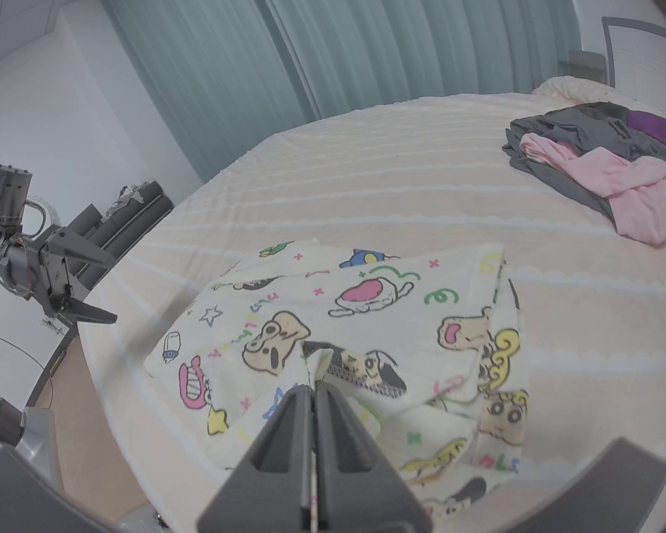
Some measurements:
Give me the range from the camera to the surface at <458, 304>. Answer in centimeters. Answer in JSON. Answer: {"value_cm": 13.2}
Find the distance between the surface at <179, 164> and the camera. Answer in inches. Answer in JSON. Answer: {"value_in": 74.3}
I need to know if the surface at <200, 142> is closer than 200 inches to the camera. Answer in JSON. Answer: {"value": true}
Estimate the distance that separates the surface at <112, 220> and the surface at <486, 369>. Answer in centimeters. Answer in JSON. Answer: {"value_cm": 244.7}
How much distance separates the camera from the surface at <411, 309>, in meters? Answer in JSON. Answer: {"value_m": 0.139}
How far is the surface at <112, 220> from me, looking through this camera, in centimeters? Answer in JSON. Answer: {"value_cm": 138.1}
